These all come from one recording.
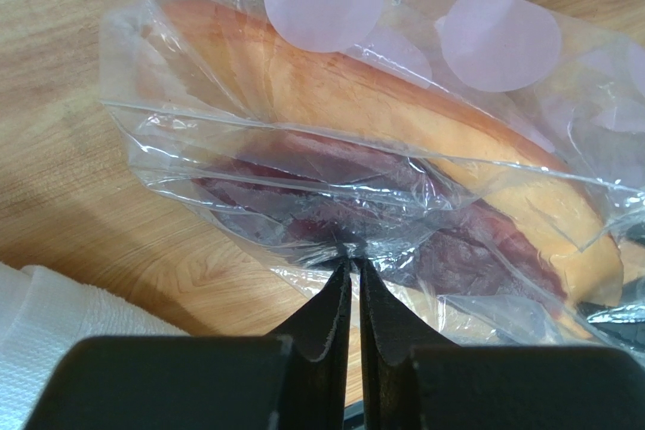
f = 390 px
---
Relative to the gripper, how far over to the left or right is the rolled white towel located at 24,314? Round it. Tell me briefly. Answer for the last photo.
9 cm to the left, approximately.

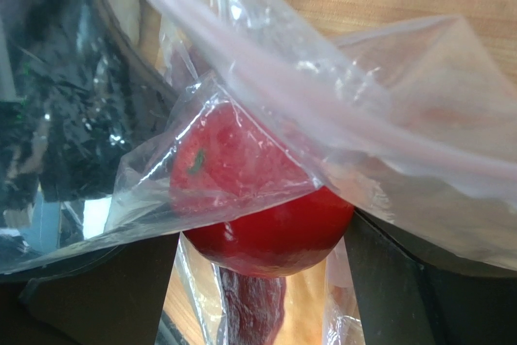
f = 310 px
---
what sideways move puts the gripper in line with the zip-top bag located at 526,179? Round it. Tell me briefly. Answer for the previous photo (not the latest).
Estimate: 9 cm to the right.

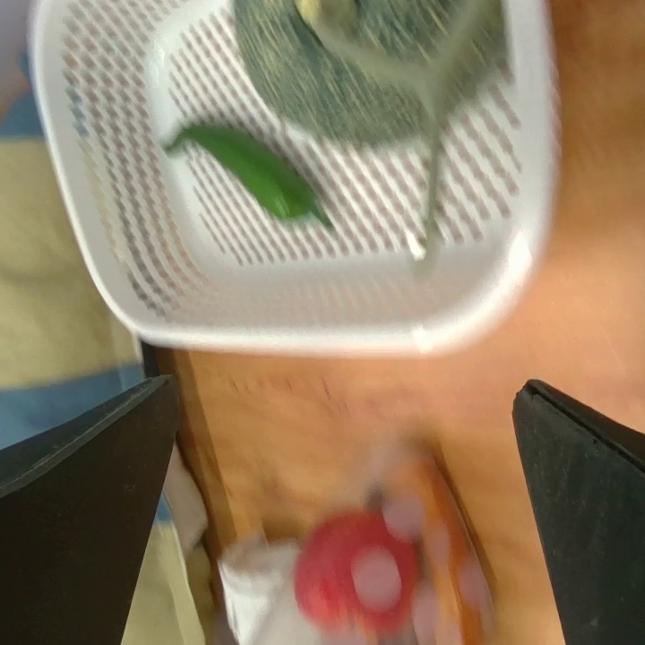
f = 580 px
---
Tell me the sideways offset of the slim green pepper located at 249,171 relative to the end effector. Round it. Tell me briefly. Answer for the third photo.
About 6 cm to the left, I think.

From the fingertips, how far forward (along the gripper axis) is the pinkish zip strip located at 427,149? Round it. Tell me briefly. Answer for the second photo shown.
Approx. 2 cm.

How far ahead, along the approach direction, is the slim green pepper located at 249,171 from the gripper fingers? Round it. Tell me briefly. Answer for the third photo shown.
22 cm forward.

